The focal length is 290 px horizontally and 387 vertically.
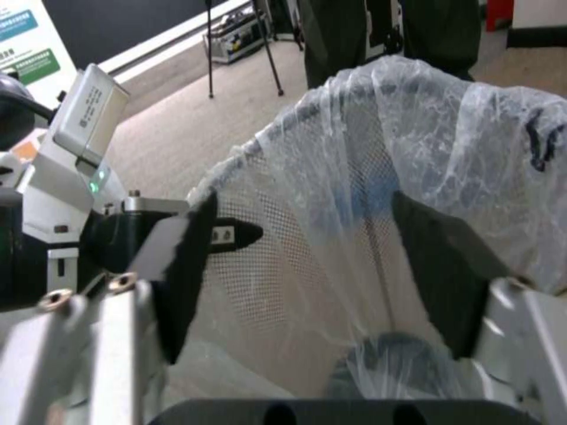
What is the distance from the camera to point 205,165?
115.6cm

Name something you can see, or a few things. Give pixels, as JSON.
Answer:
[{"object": "mesh inner wall", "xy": [331, 248]}]

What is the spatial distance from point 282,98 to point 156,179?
64.1 cm

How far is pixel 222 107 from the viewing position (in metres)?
1.575

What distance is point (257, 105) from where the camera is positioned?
142.3cm

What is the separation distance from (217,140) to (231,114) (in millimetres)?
210

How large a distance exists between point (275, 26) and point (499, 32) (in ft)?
5.077

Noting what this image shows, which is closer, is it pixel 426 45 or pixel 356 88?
pixel 356 88

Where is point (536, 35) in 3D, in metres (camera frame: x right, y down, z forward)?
(0.793, -0.411, 0.878)

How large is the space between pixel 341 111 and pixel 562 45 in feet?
3.354

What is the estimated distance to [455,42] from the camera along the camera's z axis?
0.568m

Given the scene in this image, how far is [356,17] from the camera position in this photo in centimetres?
60.3

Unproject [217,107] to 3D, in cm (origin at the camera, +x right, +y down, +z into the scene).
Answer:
(-38.1, -44.6, 162.0)

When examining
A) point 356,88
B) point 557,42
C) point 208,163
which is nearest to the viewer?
point 356,88

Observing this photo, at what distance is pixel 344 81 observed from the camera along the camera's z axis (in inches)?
8.12

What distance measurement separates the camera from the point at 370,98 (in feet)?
0.671

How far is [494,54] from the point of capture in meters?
0.908

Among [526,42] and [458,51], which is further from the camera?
[526,42]
